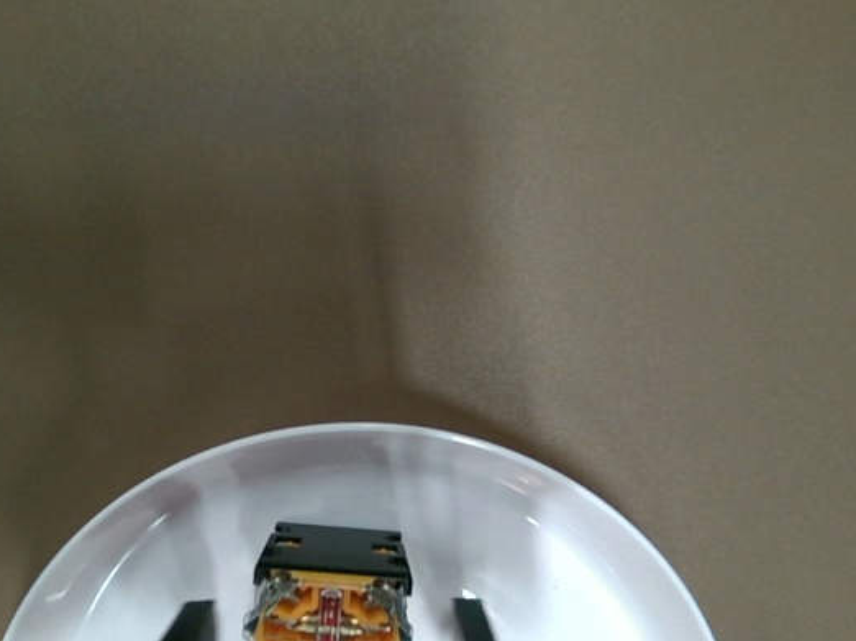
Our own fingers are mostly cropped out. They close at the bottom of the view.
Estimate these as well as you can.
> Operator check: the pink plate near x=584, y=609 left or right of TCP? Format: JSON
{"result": "right"}
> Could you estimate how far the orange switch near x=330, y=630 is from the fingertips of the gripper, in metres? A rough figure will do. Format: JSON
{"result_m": 0.03}
